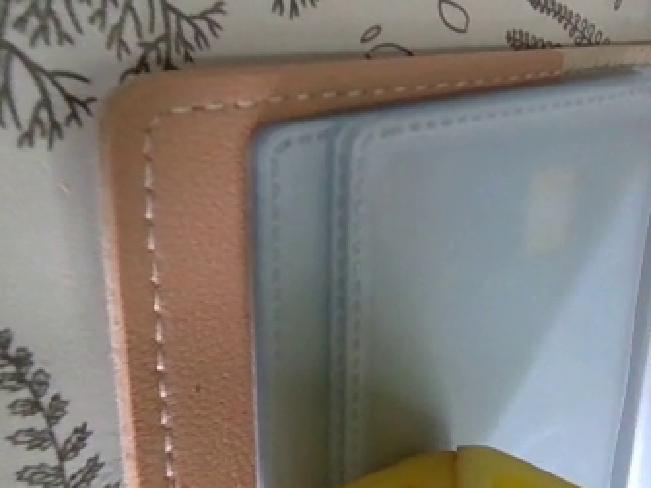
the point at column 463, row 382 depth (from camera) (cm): 9.3
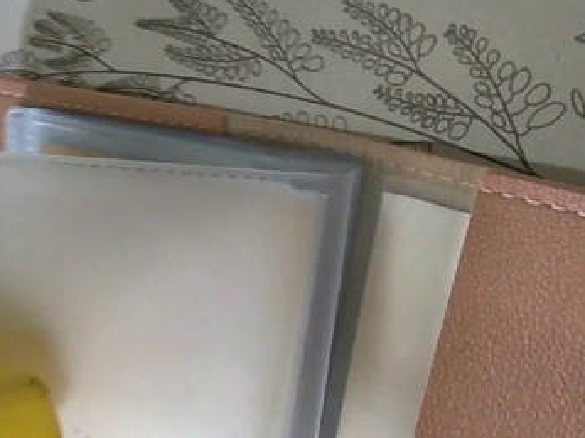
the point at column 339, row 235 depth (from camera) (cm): 9.8
